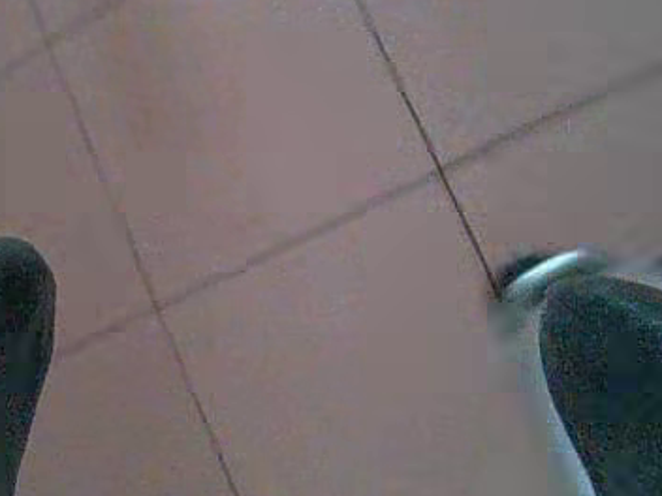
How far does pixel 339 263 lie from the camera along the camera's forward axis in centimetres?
67.6

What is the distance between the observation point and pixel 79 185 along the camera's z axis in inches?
29.11

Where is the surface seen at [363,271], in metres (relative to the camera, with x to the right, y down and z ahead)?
(0.027, 0.020, 0.671)

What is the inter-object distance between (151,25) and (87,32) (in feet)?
0.24

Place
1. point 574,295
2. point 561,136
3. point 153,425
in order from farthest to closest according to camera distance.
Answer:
point 153,425
point 561,136
point 574,295

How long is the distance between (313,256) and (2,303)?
60.2 centimetres

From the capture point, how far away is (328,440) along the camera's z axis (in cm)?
68.1

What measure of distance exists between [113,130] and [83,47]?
0.09m

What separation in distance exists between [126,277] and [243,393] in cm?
16.1

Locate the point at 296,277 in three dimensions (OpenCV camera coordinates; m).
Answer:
(-0.032, 0.026, 0.686)

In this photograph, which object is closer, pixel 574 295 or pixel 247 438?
pixel 574 295

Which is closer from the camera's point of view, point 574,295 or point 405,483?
point 574,295

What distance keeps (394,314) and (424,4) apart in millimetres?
265

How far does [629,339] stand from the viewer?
8.8cm

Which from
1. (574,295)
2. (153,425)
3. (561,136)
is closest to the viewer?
(574,295)

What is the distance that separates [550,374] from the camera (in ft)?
0.35

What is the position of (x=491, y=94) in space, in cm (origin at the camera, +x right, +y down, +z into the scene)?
(13.1, -12.7, 64.5)

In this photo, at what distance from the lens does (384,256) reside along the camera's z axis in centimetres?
66.7

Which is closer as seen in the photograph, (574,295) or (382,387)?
(574,295)

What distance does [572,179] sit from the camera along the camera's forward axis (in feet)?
2.08

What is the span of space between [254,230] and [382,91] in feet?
0.55

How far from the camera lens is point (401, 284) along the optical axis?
2.177ft

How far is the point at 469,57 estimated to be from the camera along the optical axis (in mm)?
648
